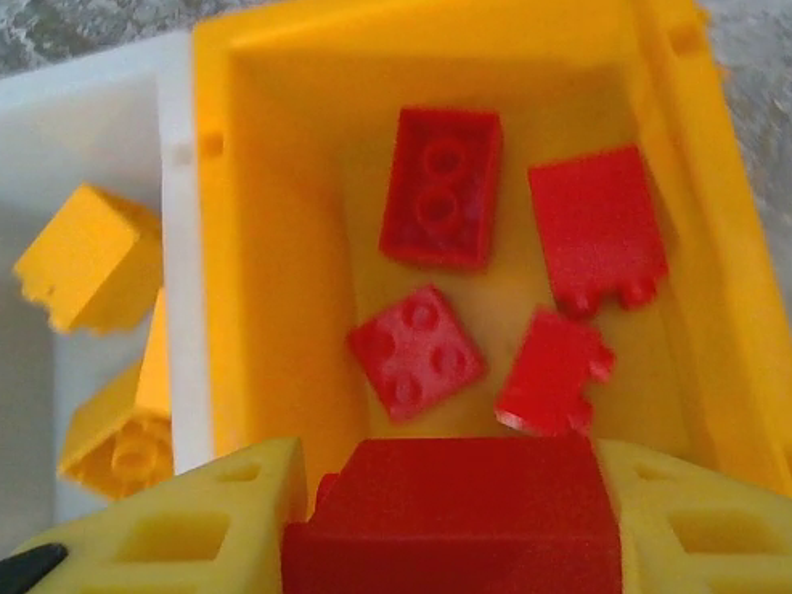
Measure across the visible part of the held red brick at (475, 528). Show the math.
Physical span ≈ 3.5 cm
Opposite edges: (288, 528), (616, 528)
Span in pixels = 616 - 288 = 328 px
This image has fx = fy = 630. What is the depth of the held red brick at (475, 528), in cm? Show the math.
Depth = focal length · physical span / span in pixels = 630 · 3.5 / 328 = 6.7 cm
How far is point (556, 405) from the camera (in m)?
0.166
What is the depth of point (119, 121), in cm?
17.9
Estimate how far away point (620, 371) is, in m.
0.193
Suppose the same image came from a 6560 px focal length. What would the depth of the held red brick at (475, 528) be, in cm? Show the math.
Depth = focal length · physical span / span in pixels = 6560 · 3.5 / 328 = 70.0 cm
